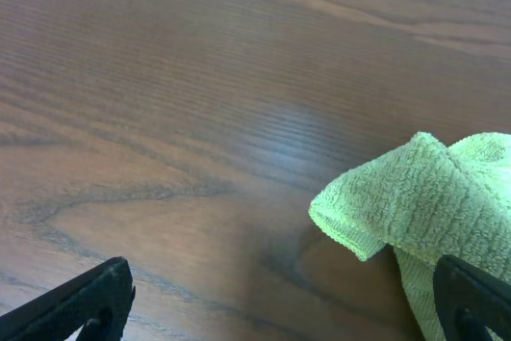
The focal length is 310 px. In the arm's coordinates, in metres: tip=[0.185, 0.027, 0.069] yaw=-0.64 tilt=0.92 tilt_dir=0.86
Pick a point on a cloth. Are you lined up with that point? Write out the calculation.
Cloth: at (480, 200)
Where the gripper would land if it went straight down: (263, 302)
Error right in the picture ≈ 0.082 m
Error up in the picture ≈ 0.032 m
Picture right, in the arm's axes = (cos(yaw), sin(yaw)) = (cos(-0.64), sin(-0.64)) = (0.802, -0.597)
Picture up, in the arm's axes = (-sin(yaw), cos(yaw)) = (0.597, 0.802)
Move = error right · picture right + error up · picture up = 0.082 · (0.802, -0.597) + 0.032 · (0.597, 0.802) = (0.085, -0.023) m
Target = tip + move = (0.185, 0.027) + (0.085, -0.023) = (0.270, 0.004) m
Length of the move = √(0.085² + (-0.023)²) = 0.088 m
Lined up (within 0.02 m)? 0.088 ≥ 0.02, so no
